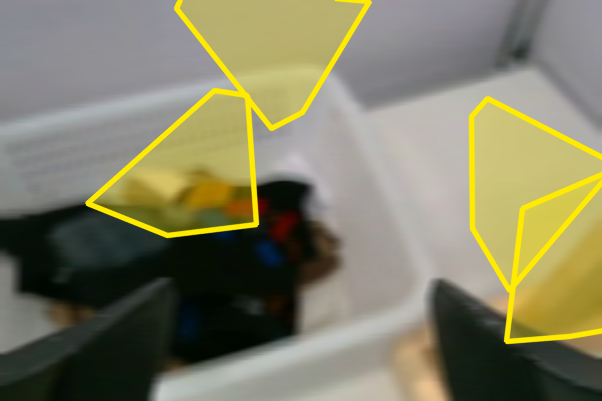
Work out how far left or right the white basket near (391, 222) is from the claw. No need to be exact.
Right: 61 mm

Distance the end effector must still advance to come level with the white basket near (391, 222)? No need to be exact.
About 141 mm

